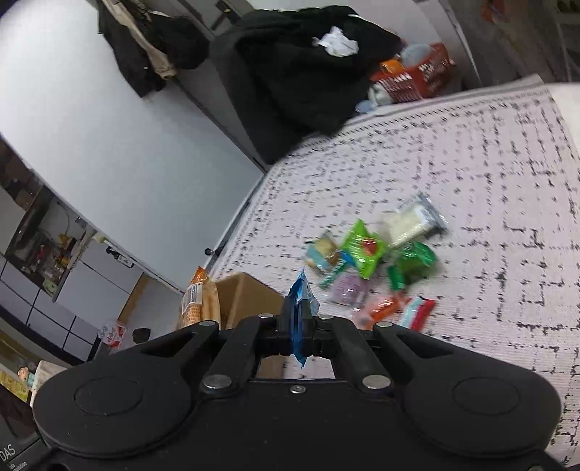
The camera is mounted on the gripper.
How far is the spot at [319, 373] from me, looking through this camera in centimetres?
26.7 cm
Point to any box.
[247, 294]
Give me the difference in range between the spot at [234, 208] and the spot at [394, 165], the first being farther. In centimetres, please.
120.4 cm
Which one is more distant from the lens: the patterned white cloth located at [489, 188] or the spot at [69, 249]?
the spot at [69, 249]
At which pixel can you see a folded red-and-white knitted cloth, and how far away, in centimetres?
I don't see any folded red-and-white knitted cloth in this image.
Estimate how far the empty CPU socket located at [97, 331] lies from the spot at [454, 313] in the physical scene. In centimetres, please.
I can't answer that: there isn't an empty CPU socket in the photo.
